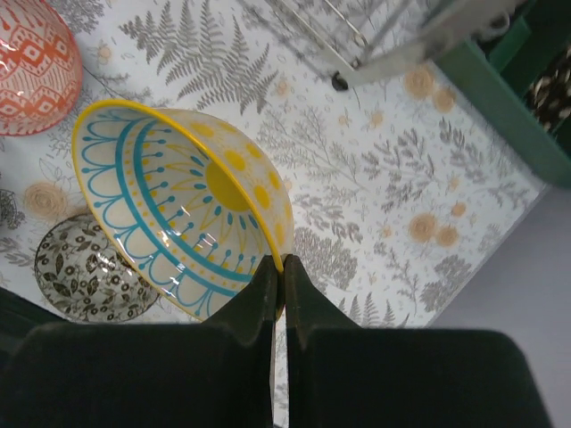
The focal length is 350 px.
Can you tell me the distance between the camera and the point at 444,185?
0.449m

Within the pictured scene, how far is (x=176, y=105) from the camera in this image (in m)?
0.363

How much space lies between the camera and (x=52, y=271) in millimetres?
341

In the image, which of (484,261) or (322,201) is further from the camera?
(484,261)

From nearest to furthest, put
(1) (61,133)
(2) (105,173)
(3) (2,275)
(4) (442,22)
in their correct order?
(2) (105,173) → (4) (442,22) → (1) (61,133) → (3) (2,275)

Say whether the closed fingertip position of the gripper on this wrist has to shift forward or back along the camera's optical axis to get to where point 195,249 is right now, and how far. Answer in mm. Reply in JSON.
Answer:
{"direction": "forward", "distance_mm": 52}

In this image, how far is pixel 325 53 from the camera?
379mm

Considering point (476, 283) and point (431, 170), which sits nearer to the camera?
point (431, 170)

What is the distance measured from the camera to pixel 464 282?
51.6cm

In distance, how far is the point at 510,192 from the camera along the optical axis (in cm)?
47.2

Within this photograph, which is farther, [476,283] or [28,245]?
[476,283]

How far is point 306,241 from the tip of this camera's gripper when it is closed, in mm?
284

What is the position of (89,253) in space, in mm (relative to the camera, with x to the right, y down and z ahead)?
(-211, 38, 373)

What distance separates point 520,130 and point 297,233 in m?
0.280

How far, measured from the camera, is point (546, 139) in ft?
1.215

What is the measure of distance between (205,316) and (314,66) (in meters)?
0.301

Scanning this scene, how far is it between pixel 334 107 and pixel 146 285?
0.937 feet

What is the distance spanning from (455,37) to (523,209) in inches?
14.06

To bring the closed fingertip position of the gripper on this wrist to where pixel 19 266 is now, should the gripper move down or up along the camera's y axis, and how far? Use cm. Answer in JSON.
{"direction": "down", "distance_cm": 3.3}

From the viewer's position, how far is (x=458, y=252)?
1.578ft

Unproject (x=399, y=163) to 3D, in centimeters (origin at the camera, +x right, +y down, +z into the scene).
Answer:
(13.9, -6.7, 42.9)

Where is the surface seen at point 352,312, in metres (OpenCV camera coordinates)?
(0.091, 0.128, 0.473)

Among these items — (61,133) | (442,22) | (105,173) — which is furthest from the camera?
(61,133)

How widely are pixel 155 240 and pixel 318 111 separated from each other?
0.262m

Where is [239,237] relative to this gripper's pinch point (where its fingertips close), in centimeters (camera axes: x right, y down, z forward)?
(-2.4, -0.8, 4.7)

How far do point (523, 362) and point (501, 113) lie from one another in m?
0.441

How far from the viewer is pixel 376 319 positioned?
0.484m
